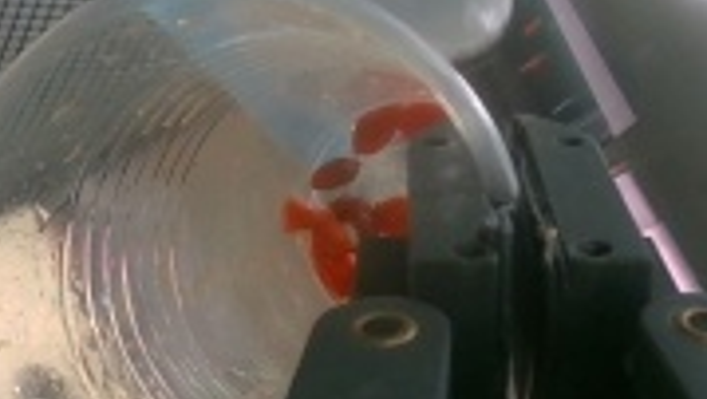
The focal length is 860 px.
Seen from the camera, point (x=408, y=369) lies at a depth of 0.067 meters.
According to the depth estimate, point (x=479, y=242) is 0.082 meters from the camera.
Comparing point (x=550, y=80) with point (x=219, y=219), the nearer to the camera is point (x=219, y=219).
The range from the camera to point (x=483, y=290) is 0.080 meters.
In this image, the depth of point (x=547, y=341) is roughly 0.078 meters.
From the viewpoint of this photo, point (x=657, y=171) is 3.142 meters away.
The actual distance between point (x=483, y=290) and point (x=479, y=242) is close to 0.005 meters.
